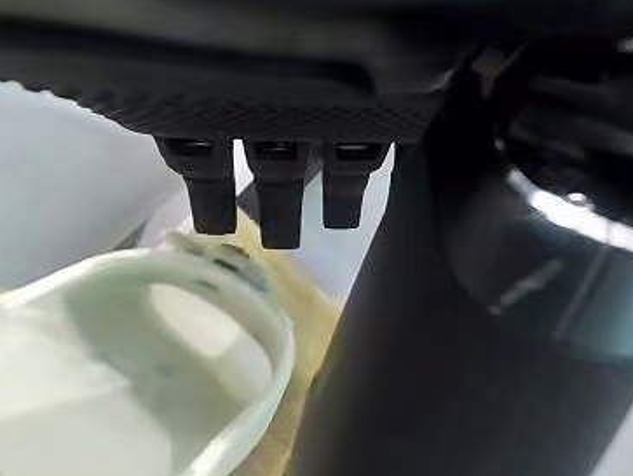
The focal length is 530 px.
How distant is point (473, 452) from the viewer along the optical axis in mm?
65

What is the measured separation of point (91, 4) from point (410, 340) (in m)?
0.051

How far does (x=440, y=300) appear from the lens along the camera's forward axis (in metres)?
0.062

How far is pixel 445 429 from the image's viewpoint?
0.066 metres

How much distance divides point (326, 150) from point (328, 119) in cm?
3.8

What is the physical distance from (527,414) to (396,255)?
0.024 meters

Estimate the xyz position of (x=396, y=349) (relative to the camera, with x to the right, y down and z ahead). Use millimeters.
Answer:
(10, 15, 68)

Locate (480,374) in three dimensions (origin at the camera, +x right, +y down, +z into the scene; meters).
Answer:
(0.019, 0.016, 0.062)

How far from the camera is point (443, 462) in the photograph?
0.067m

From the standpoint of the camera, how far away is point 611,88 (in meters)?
0.058

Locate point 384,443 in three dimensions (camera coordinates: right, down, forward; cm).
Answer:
(0.9, 2.8, 7.1)

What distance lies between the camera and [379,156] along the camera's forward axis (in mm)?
108

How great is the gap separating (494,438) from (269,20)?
54mm

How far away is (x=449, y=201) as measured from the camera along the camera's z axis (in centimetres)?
6.1

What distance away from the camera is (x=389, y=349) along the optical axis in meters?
0.069

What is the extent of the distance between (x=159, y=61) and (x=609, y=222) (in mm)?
51

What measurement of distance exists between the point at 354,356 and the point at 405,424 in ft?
0.038

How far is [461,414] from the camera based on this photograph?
6.4cm
